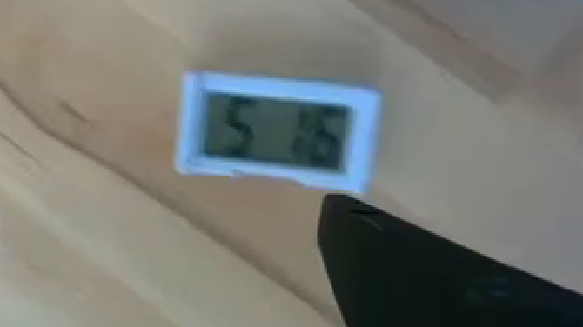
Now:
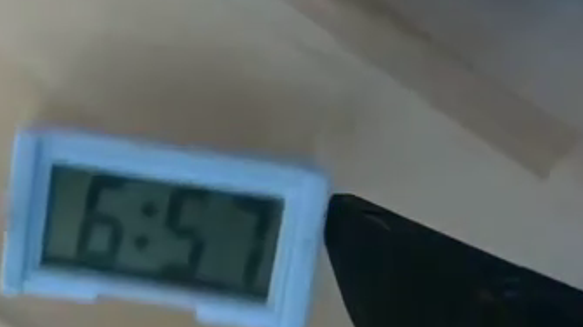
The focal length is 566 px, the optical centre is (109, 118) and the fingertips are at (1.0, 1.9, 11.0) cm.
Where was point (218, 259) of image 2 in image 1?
[312, 147]
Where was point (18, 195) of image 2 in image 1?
[186, 111]
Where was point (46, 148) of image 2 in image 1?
[201, 82]
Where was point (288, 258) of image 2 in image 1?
[356, 143]
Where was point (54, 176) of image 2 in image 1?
[208, 99]
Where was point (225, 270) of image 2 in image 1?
[316, 153]
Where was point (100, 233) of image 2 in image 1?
[237, 134]
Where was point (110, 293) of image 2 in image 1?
[243, 170]
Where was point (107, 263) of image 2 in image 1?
[242, 152]
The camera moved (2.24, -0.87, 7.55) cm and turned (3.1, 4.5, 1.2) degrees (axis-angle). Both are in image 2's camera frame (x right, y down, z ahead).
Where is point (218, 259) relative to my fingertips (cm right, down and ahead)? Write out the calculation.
Same point in image 1: (312, 147)
Lens distortion: small
With the camera's turn undone = (312, 147) rotated by (-3.1, -4.5, -1.2) degrees = (265, 173)
Shift in y = 173 - 259 = -86 px
Pixels from centre = 173 - 118 = 55 px
Depth = (focal length * move down - pixels from centre * move ahead) / shift = (566 * (-0.87) - 55 * 7.55) / (-86) = (-492.42 - 415.25) / (-86) = -907.67 / (-86) = 10.6 cm
Right of the camera = (x - centre x) * depth / focal length = (218 - 109) * 10.6 / 566 = 2.0 cm
Down from the camera = (y - centre y) * depth / focal length = (259 - 118) * 10.6 / 566 = 2.6 cm
Offset = (right, down, depth) - fingertips = (2.0, 2.6, 10.6) - (1.0, 1.9, 11.0) = (1.0, 0.7, -0.4) cm
Would closing now pinch that exact spot? yes
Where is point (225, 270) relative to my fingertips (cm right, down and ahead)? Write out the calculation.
Same point in image 1: (316, 153)
Lens distortion: small
With the camera's turn undone = (316, 153) rotated by (-3.1, -4.5, -1.2) degrees = (269, 179)
Shift in y = 179 - 270 = -91 px
Pixels from centre = 179 - 118 = 61 px
Depth = (focal length * move down - pixels from centre * move ahead) / shift = (566 * (-0.87) - 61 * 7.55) / (-91) = (-492.42 - 460.55) / (-91) = -952.97 / (-91) = 10.5 cm
Right of the camera = (x - centre x) * depth / focal length = (225 - 109) * 10.5 / 566 = 2.2 cm
Down from the camera = (y - centre y) * depth / focal length = (270 - 118) * 10.5 / 566 = 2.8 cm
Offset = (right, down, depth) - fingertips = (2.2, 2.8, 10.5) - (1.0, 1.9, 11.0) = (1.2, 0.9, -0.5) cm
Would closing now pinch that exact spot? yes
